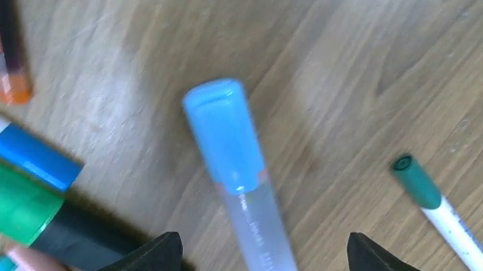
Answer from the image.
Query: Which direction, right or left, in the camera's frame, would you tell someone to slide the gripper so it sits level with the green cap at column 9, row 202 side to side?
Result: left
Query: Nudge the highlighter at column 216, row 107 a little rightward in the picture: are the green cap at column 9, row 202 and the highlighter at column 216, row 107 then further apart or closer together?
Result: further apart
